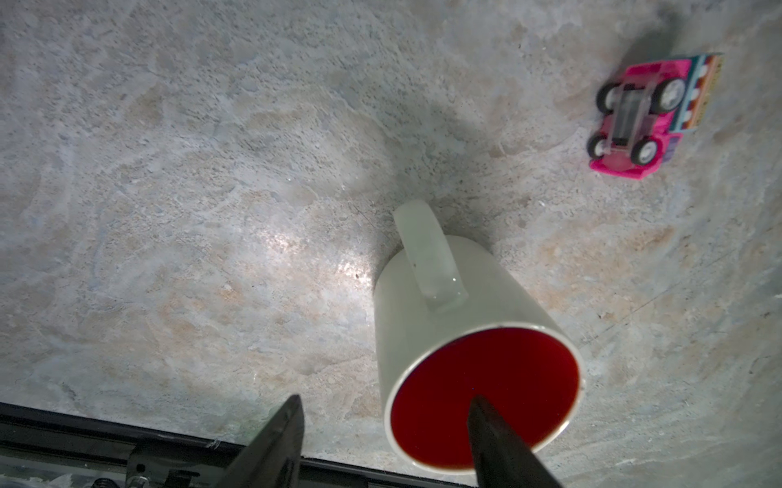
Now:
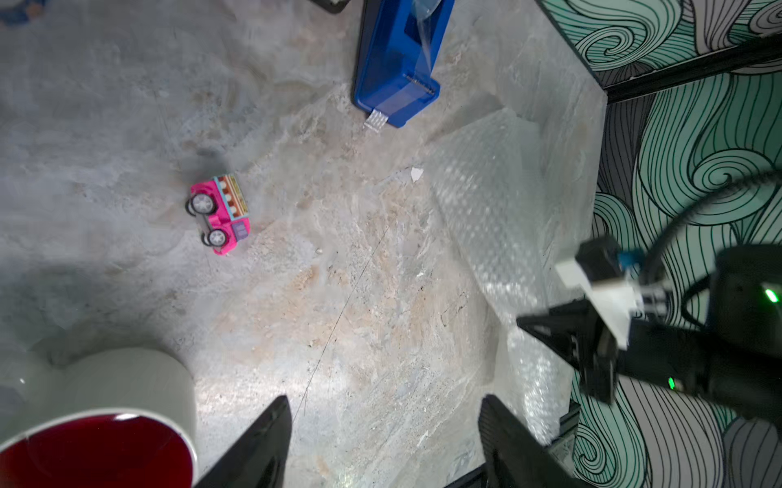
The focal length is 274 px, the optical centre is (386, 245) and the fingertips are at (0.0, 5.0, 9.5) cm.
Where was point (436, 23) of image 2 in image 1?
out of view
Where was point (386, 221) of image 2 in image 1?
out of view
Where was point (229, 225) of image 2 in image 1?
[668, 139]
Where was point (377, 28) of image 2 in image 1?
out of view
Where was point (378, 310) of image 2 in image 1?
[694, 315]
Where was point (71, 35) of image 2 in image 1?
out of view
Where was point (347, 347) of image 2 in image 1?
[631, 337]
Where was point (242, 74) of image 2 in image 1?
out of view
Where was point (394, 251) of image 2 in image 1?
[777, 250]
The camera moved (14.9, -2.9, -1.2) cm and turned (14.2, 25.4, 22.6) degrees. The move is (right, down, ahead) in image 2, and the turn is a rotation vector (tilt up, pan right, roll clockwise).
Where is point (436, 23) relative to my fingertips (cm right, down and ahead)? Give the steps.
In image 1: out of view, so can't triangulate
Estimated depth ≈ 23.2 cm
Right of the camera ≈ 4.2 cm
Down from the camera ≈ -17.7 cm
From the fingertips = (right, down, depth) - fingertips = (4.2, -17.7, 23.2) - (0.0, 5.0, 9.5) = (4.2, -22.7, 13.7) cm
Between the fingers? no
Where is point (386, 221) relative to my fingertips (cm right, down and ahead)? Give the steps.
In image 1: out of view, so can't triangulate
Estimated depth ≈ 29.5 cm
Right of the camera ≈ 0.0 cm
Down from the camera ≈ -2.4 cm
From the fingertips = (right, down, depth) - fingertips = (0.0, -2.4, 29.5) - (0.0, 5.0, 9.5) = (0.0, -7.4, 20.0) cm
Between the fingers? no
